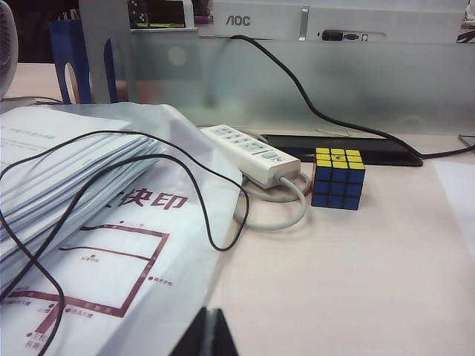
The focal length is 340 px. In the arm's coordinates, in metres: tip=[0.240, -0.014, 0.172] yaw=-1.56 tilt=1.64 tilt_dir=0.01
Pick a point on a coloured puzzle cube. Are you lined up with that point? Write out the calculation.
Coloured puzzle cube: pixel (338, 177)
Going straight down, the gripper lands: below the image
Offset right in the image: about 0.116 m
Offset up in the image: about 0.299 m
Image right, in the arm's axes = (cos(yaw), sin(yaw)) = (cos(-1.56), sin(-1.56)) = (0.011, -1.000)
Image up, in the arm's axes = (-sin(yaw), cos(yaw)) = (1.000, 0.011)
Move = offset right * image right + offset up * image up = 0.116 * (0.011, -1.000) + 0.299 * (1.000, 0.011) = (0.300, -0.113) m
Target = tip + move = (0.240, -0.014) + (0.300, -0.113) = (0.540, -0.127) m
Distance to move = sqrt(0.300^2 + (-0.113)^2) = 0.321 m
Lined up (within 0.02 m)? 0.321 >= 0.02, so no
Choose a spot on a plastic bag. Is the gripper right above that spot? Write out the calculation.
Plastic bag: pixel (90, 223)
Going straight down, the gripper lands: below the image
Offset right in the image: about -0.151 m
Offset up in the image: about 0.218 m
Image right, in the arm's axes = (cos(yaw), sin(yaw)) = (cos(-1.56), sin(-1.56)) = (0.011, -1.000)
Image up, in the arm's axes = (-sin(yaw), cos(yaw)) = (1.000, 0.011)
Move = offset right * image right + offset up * image up = -0.151 * (0.011, -1.000) + 0.218 * (1.000, 0.011) = (0.216, 0.153) m
Target = tip + move = (0.240, -0.014) + (0.216, 0.153) = (0.456, 0.139) m
Distance to move = sqrt(0.216^2 + 0.153^2) = 0.265 m
Lined up (within 0.02 m)? 0.265 >= 0.02, so no
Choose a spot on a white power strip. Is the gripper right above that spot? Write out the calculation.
White power strip: pixel (252, 153)
Going straight down, the gripper lands: below the image
Offset right in the image: about 0.015 m
Offset up in the image: about 0.369 m
Image right, in the arm's axes = (cos(yaw), sin(yaw)) = (cos(-1.56), sin(-1.56)) = (0.011, -1.000)
Image up, in the arm's axes = (-sin(yaw), cos(yaw)) = (1.000, 0.011)
Move = offset right * image right + offset up * image up = 0.015 * (0.011, -1.000) + 0.369 * (1.000, 0.011) = (0.369, -0.011) m
Target = tip + move = (0.240, -0.014) + (0.369, -0.011) = (0.609, -0.025) m
Distance to move = sqrt(0.369^2 + (-0.011)^2) = 0.369 m
Lined up (within 0.02 m)? 0.369 >= 0.02, so no
